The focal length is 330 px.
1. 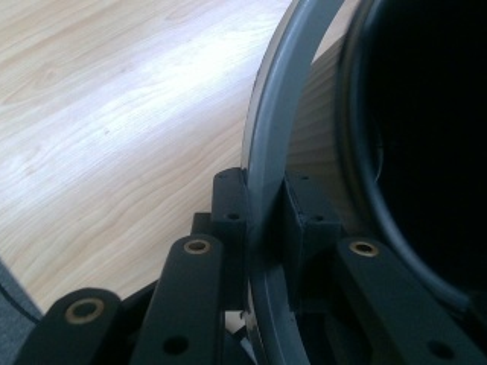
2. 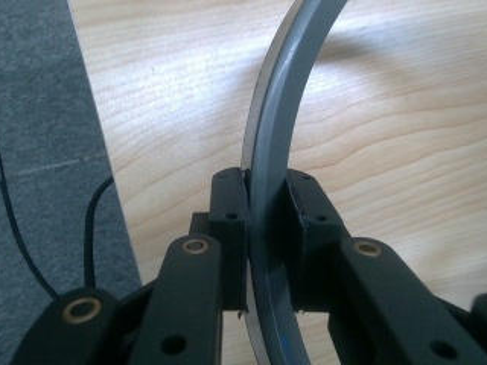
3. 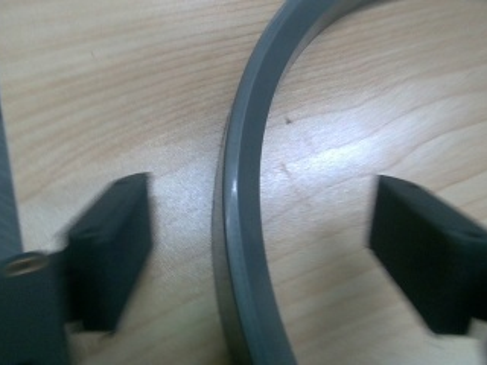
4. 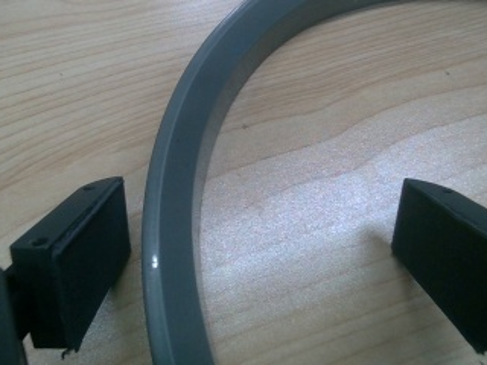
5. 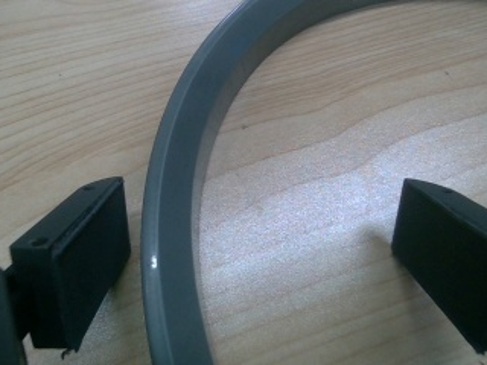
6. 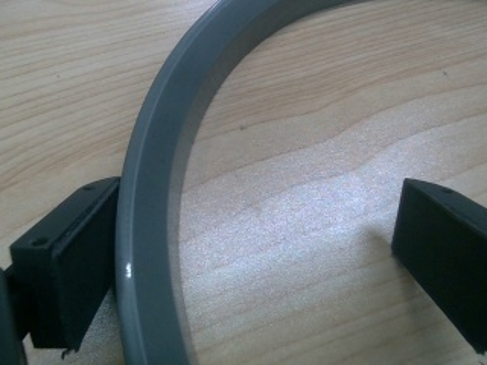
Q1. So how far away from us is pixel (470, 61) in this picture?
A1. I'd estimate 14.3 centimetres.

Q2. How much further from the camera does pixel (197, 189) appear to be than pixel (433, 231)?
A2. Close to 3.2 centimetres.

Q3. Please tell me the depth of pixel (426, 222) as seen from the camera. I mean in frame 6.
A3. It's about 8.1 centimetres away.

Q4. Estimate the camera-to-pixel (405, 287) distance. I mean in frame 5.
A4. The camera is 10.0 centimetres from pixel (405, 287).

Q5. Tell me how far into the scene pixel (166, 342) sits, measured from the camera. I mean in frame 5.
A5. Estimated at 6.9 centimetres.

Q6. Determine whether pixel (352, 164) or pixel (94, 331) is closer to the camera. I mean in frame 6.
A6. Pretty sure it's pixel (94, 331).

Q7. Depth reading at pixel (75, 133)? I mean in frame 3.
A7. About 11.3 centimetres.

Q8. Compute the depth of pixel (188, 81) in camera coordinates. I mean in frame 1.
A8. Estimated at 42.0 centimetres.

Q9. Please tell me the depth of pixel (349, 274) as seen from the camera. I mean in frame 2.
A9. That's 6.7 centimetres.

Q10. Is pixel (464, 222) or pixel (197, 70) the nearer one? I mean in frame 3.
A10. Pixel (464, 222) is in front.

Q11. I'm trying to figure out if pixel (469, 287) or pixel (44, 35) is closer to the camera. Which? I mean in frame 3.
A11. Looks like pixel (469, 287).

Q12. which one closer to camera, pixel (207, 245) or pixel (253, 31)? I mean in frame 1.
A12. It looks like pixel (207, 245) is nearer.

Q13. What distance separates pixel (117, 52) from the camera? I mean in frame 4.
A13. Estimated at 13.8 centimetres.

